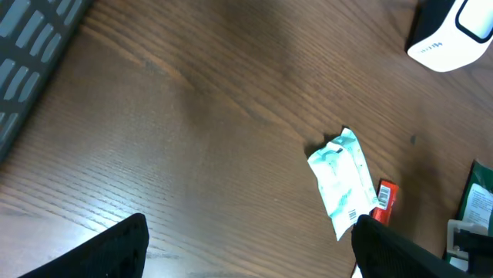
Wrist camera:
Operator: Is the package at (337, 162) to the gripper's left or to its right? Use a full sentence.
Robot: With respect to the fingers, the package at (337, 162) is located on the right.
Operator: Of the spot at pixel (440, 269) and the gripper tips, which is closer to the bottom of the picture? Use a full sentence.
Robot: The spot at pixel (440, 269) is nearer the bottom of the picture than the gripper tips.
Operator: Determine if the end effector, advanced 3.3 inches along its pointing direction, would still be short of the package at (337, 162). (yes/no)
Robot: yes
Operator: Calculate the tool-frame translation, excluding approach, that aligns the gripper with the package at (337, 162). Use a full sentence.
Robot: In the gripper's frame, pointing the fingers straight at the package at (337, 162) calls for a shift of 4.5 inches right and 3.7 inches down.
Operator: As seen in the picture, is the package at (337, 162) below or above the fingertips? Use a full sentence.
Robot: The package at (337, 162) appears above the fingertips in the picture.
